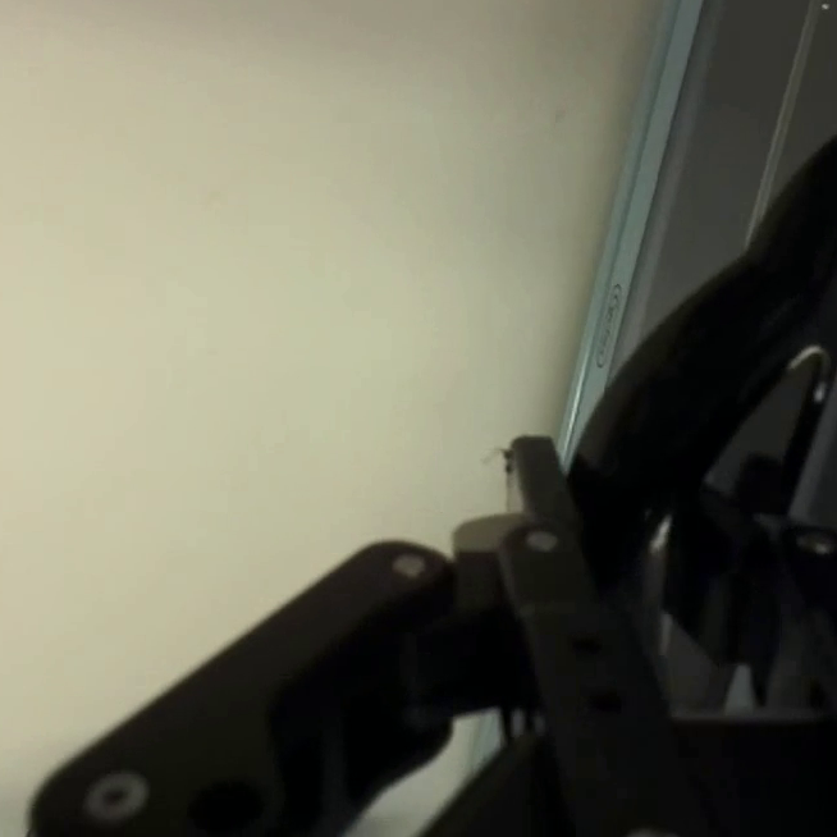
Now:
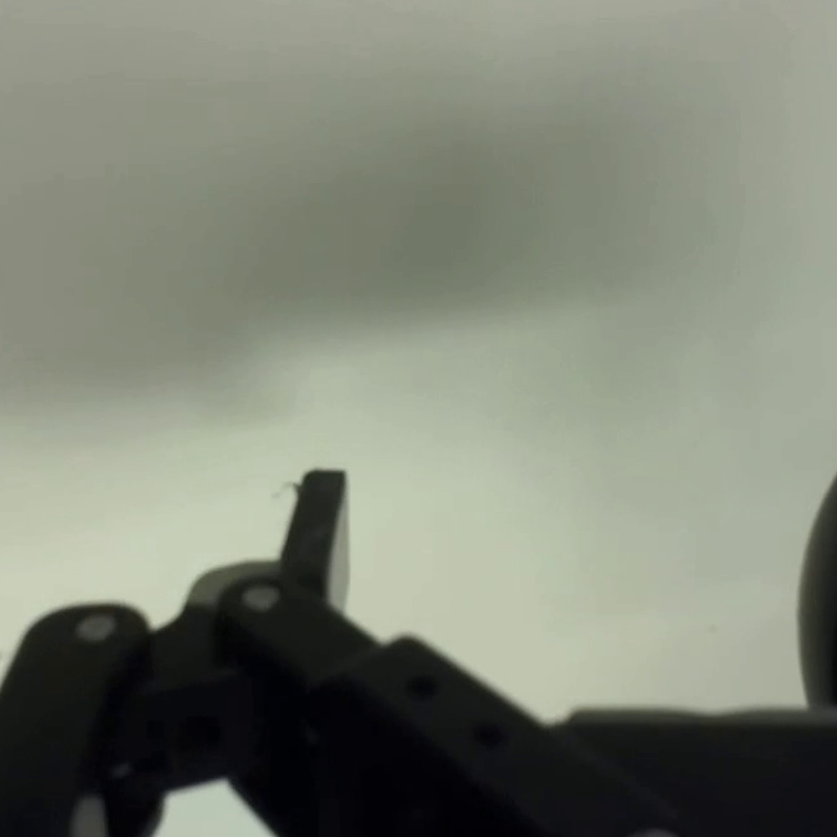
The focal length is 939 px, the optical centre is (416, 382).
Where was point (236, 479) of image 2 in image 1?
out of view
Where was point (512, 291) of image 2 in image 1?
[70, 33]
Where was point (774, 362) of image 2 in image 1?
[288, 149]
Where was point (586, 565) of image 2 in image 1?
[119, 263]
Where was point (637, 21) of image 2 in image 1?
out of view
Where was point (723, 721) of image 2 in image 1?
on the gripper
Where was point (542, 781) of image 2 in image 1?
on the gripper
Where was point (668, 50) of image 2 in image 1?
out of view
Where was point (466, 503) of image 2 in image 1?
[25, 186]
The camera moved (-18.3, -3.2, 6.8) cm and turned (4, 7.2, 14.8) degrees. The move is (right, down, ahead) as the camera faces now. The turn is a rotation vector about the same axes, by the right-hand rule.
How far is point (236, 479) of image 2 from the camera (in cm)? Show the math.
In image 1: out of view, so can't triangulate
Depth by eye ≈ 20.0 cm
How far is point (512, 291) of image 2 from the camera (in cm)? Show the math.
In image 1: (70, 33)
Lens distortion: small
Without the rotation = (70, 33) rotated by (-4, -7.2, -14.8) degrees = (-136, 205)
Disparity in x = -136 - 512 = -648 px
Pixels from centre = -136 - 416 = -552 px
Depth = (focal length * move right - pixels from centre * move ahead) / disparity = (939 * (-18.3) - (-552) * 6.8) / (-648) = (-17183.7 - (-3753.6)) / (-648) = -13430.1 / (-648) = 20.7 cm
